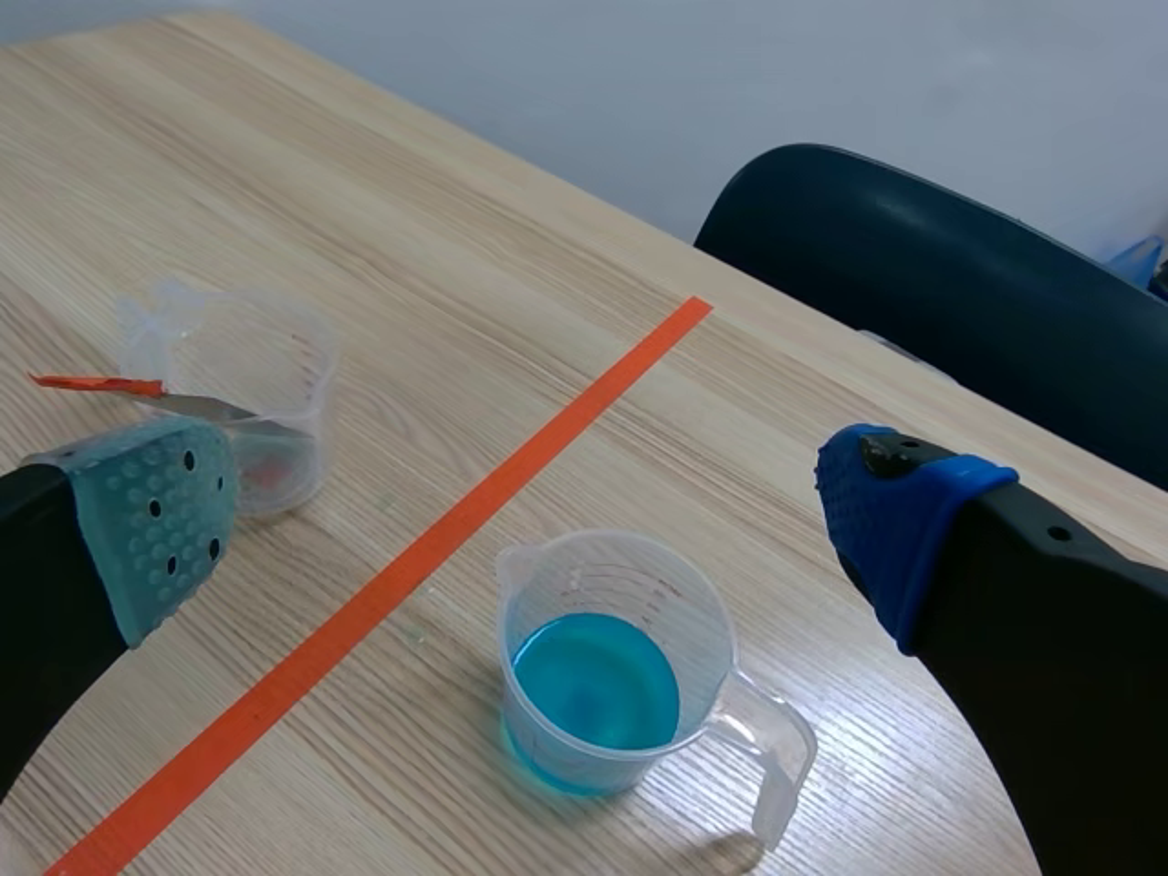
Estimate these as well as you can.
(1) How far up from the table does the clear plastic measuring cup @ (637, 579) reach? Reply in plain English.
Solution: Its top is 0.084 meters up.
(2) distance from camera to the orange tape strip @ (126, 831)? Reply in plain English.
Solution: Depth: 0.276 meters.
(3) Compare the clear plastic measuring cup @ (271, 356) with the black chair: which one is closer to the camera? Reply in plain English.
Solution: The nearer one is the clear plastic measuring cup.
